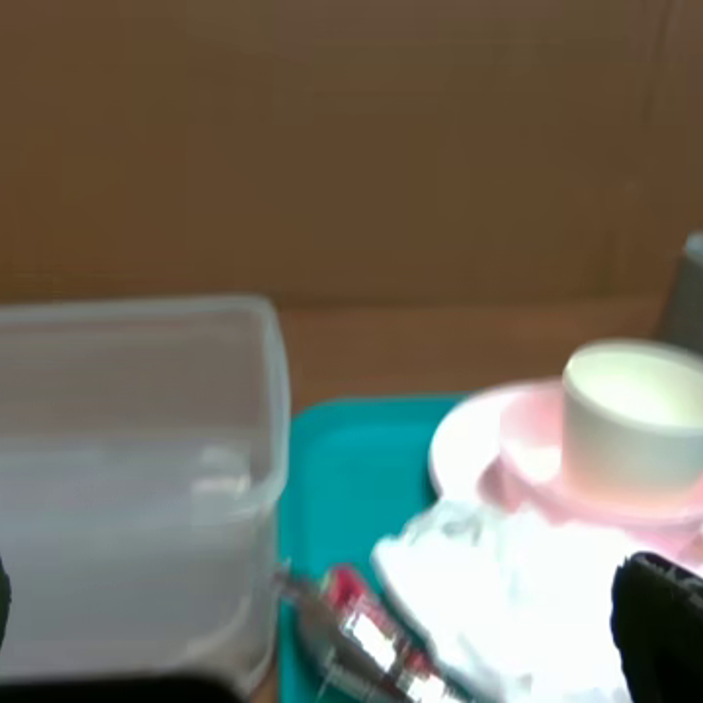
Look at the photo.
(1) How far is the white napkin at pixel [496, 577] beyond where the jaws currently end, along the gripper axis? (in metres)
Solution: 0.129 metres
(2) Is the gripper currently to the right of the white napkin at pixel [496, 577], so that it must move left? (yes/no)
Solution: no
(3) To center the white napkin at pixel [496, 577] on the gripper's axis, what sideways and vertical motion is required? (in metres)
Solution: right 0.077 metres, down 0.131 metres
